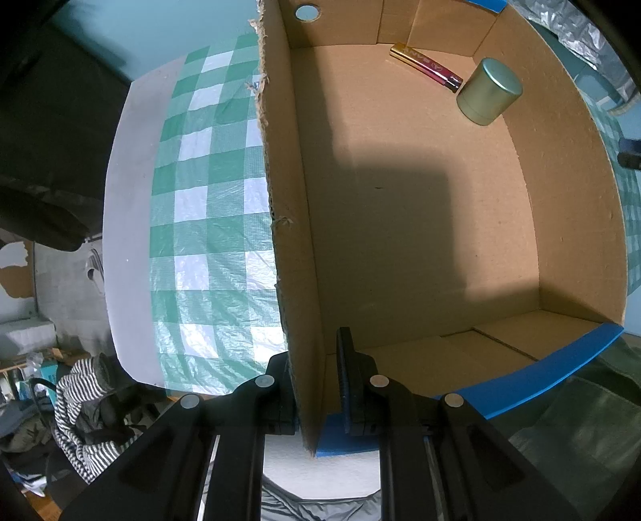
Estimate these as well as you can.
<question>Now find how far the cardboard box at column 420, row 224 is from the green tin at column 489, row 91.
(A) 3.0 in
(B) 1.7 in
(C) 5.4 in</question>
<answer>(C) 5.4 in</answer>
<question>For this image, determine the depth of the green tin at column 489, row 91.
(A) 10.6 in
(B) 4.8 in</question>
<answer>(B) 4.8 in</answer>
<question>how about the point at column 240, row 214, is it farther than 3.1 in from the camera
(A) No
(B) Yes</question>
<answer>(B) Yes</answer>
